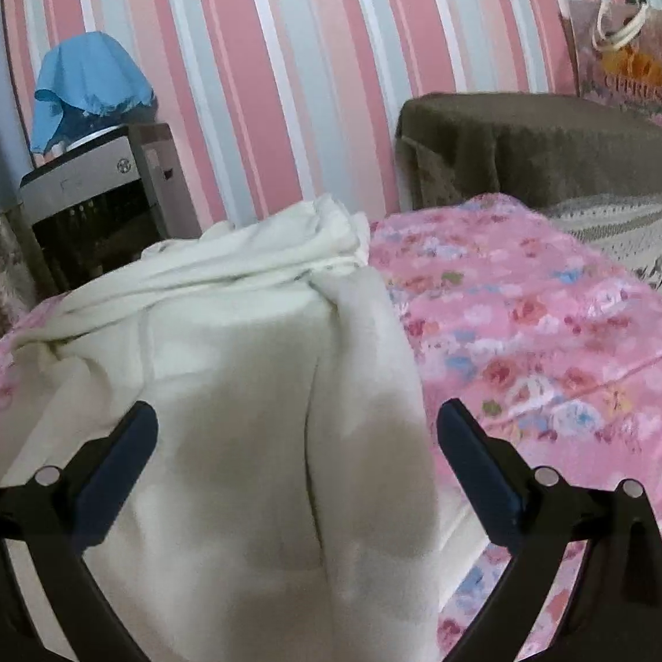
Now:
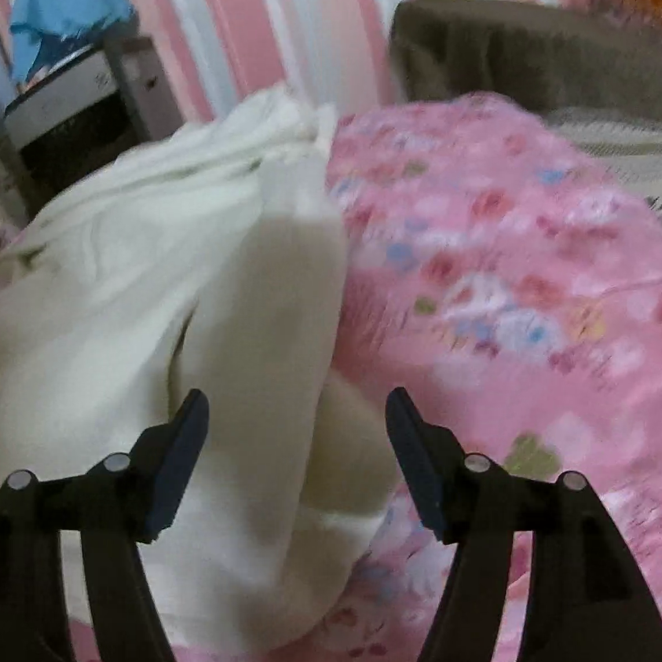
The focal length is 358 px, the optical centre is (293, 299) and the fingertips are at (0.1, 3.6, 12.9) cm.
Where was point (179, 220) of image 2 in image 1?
[236, 328]
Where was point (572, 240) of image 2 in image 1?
[595, 333]
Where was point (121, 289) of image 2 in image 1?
[182, 393]
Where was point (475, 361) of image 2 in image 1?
[540, 447]
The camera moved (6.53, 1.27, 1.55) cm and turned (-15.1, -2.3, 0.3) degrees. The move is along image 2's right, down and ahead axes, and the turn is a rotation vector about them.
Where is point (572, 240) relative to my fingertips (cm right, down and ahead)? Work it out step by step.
Same point in image 1: (595, 333)
Lens distortion: too large to triangulate
Depth by eye ~ 19.4 cm
Right of the camera ~ 19.7 cm
Down from the camera ~ -4.2 cm
From the fingertips = (right, down, depth) - fingertips = (19.7, -4.2, 19.4) - (0.1, 3.6, 12.9) = (19.6, -7.8, 6.5) cm
Between the fingers? no
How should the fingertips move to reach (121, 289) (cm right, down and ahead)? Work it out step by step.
Same point in image 1: (182, 393)
Lens distortion: too large to triangulate
Depth by eye ~ 26.9 cm
Right of the camera ~ -14.1 cm
Down from the camera ~ -0.8 cm
From the fingertips = (right, down, depth) - fingertips = (-14.1, -0.8, 26.9) - (0.1, 3.6, 12.9) = (-14.2, -4.4, 14.0) cm
Between the fingers? no
